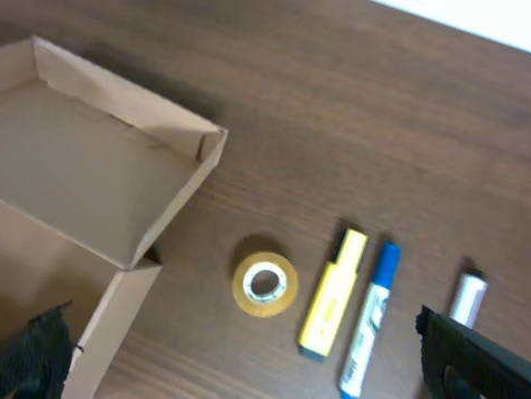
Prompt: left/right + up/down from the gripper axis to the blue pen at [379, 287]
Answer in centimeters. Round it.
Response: 11 right / 13 down

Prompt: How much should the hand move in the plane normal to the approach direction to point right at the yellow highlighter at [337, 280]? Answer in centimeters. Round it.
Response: 8 right / 12 down

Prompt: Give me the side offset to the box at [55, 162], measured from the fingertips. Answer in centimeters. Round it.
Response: 15 left

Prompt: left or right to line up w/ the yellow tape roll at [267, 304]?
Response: right

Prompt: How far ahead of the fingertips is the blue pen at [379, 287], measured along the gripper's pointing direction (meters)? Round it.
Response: 0.18

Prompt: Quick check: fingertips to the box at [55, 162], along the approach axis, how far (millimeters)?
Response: 188

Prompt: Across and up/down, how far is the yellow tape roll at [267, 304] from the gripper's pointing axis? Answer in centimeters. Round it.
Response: 2 right / 14 down

